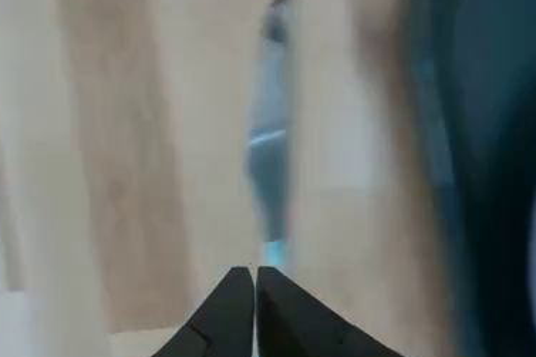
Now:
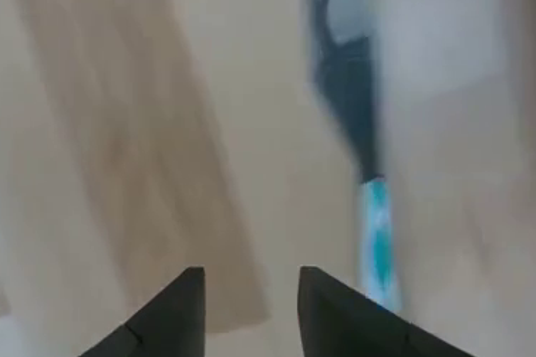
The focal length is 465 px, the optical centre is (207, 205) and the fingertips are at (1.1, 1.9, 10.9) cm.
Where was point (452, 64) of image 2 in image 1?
[338, 173]
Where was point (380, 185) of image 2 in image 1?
[280, 245]
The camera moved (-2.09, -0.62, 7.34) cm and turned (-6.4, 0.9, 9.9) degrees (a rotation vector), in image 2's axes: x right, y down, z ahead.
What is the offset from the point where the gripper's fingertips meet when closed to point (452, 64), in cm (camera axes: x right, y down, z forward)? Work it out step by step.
In image 1: (338, 173)
Lens distortion: small
With the camera's turn undone = (338, 173) rotated by (6.4, -0.9, -9.9) degrees = (320, 99)
Parallax in x = 320 - 452 = -132 px
Pixels from centre = 320 - 207 = 113 px
Depth = (focal length * move right - pixels from centre * move ahead) / parallax = (465 * (-2.09) - 113 * 7.34) / (-132) = (-971.85 - 829.42) / (-132) = -1801.27 / (-132) = 13.6 cm
Right of the camera: about 7.3 cm
Down from the camera: about -4.2 cm
From the fingertips = (right, down, depth) - fingertips = (7.3, -4.2, 13.6) - (1.1, 1.9, 10.9) = (6.2, -6.1, 2.7) cm
If I closed now, would that point be between the fingertips? no
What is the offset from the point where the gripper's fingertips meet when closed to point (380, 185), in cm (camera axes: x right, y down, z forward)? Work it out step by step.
In image 1: (280, 245)
Lens distortion: small
With the camera's turn undone = (280, 245) rotated by (6.4, -0.9, -9.9) degrees = (274, 181)
Parallax in x = 274 - 380 = -106 px
Pixels from centre = 274 - 207 = 67 px
Depth = (focal length * move right - pixels from centre * move ahead) / parallax = (465 * (-2.09) - 67 * 7.34) / (-106) = (-971.85 - 491.78) / (-106) = -1463.63 / (-106) = 13.8 cm
Right of the camera = (x - centre x) * depth / focal length = (380 - 207) * 13.8 / 465 = 5.1 cm
Down from the camera = (y - centre y) * depth / focal length = (185 - 205) * 13.8 / 465 = -0.6 cm
From the fingertips = (right, down, depth) - fingertips = (5.1, -0.6, 13.8) - (1.1, 1.9, 10.9) = (4.0, -2.5, 2.9) cm
If I closed now, would that point be between the fingertips? no
